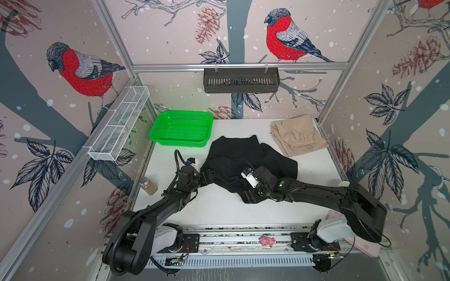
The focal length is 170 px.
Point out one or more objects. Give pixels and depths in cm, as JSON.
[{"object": "aluminium base rail", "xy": [263, 246], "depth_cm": 73.7}, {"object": "pink toy figure", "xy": [265, 241], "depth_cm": 72.4}]
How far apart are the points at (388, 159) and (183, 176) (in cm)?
85.4
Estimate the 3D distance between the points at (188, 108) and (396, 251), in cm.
130.3
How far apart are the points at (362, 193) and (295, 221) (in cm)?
43.9
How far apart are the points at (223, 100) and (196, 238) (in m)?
0.801
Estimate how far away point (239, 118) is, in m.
1.259
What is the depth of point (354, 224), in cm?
44.3
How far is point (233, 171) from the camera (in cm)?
92.6
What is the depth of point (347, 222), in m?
0.461
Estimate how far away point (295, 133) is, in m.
1.096
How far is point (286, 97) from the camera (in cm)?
113.3
